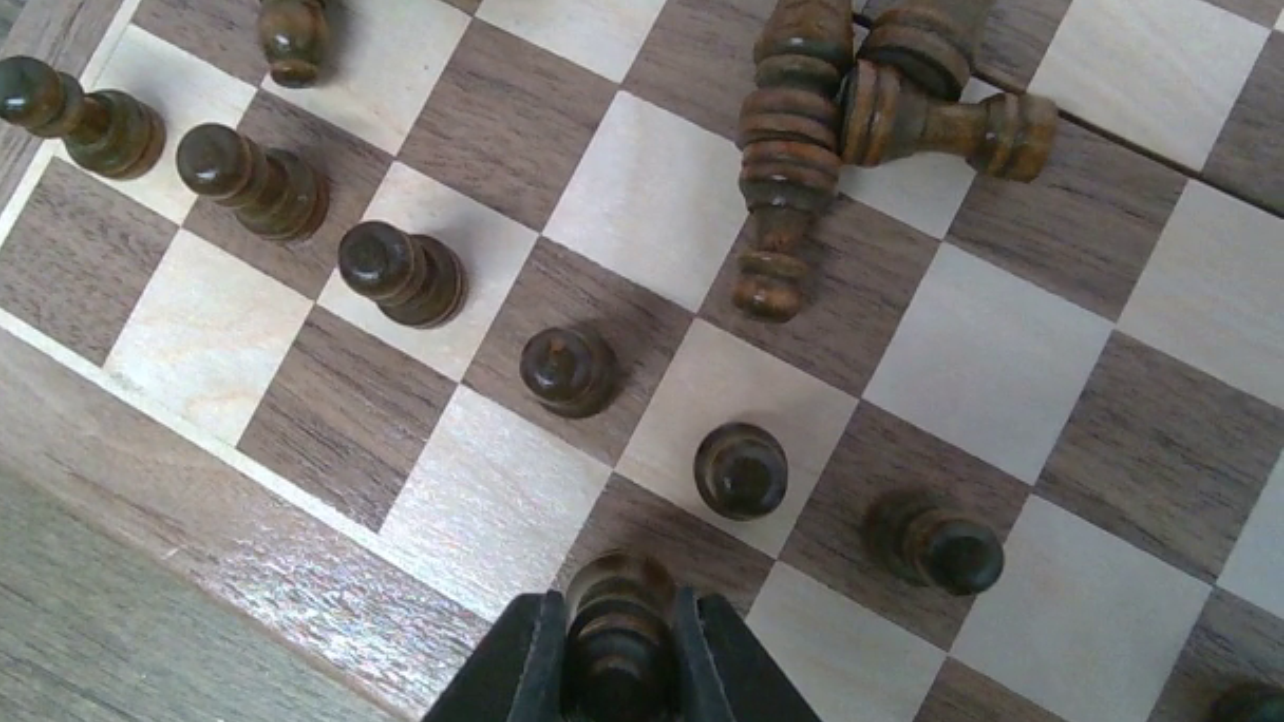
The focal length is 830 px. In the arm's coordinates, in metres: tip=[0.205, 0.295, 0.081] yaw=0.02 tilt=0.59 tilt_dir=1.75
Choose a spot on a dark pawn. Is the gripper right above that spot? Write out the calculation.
Dark pawn: pixel (112, 134)
Going straight down, the gripper lands at: (617, 643)
Gap right in the picture ~ -0.092 m
Gap up in the picture ~ 0.078 m
Picture right, in the arm's axes = (cos(yaw), sin(yaw)) = (cos(0.02), sin(0.02)) = (1.000, 0.020)
Picture up, in the arm's axes = (-sin(yaw), cos(yaw)) = (-0.020, 1.000)
Move = gap right * picture right + gap up * picture up = -0.092 * (1.000, 0.020) + 0.078 * (-0.020, 1.000) = (-0.094, 0.076) m
Goal = tip + move = (0.205, 0.295) + (-0.094, 0.076) = (0.111, 0.371) m
Length of the move = sqrt((-0.094)**2 + 0.076**2) = 0.121 m
Lined up (within 0.02 m)? 0.121 >= 0.02, so no
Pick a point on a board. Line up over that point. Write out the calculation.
Board: pixel (1052, 351)
Going straight down, the gripper lands at: (617, 643)
Gap right in the picture ~ 0.067 m
Gap up in the picture ~ 0.040 m
Picture right, in the arm's axes = (cos(yaw), sin(yaw)) = (cos(0.02), sin(0.02)) = (1.000, 0.020)
Picture up, in the arm's axes = (-sin(yaw), cos(yaw)) = (-0.020, 1.000)
Move = gap right * picture right + gap up * picture up = 0.067 * (1.000, 0.020) + 0.040 * (-0.020, 1.000) = (0.066, 0.041) m
Goal = tip + move = (0.205, 0.295) + (0.066, 0.041) = (0.271, 0.336) m
Length of the move = sqrt(0.066**2 + 0.041**2) = 0.078 m
Lined up before moving (within 0.02 m)? 0.078 >= 0.02, so no
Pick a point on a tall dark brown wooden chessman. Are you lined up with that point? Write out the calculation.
Tall dark brown wooden chessman: pixel (277, 197)
Going straight down, the gripper lands at: (617, 643)
Gap right in the picture ~ -0.061 m
Gap up in the picture ~ 0.065 m
Picture right, in the arm's axes = (cos(yaw), sin(yaw)) = (cos(0.02), sin(0.02)) = (1.000, 0.020)
Picture up, in the arm's axes = (-sin(yaw), cos(yaw)) = (-0.020, 1.000)
Move = gap right * picture right + gap up * picture up = -0.061 * (1.000, 0.020) + 0.065 * (-0.020, 1.000) = (-0.062, 0.064) m
Goal = tip + move = (0.205, 0.295) + (-0.062, 0.064) = (0.143, 0.359) m
Length of the move = sqrt((-0.062)**2 + 0.064**2) = 0.089 m
Lined up (within 0.02 m)? 0.089 >= 0.02, so no
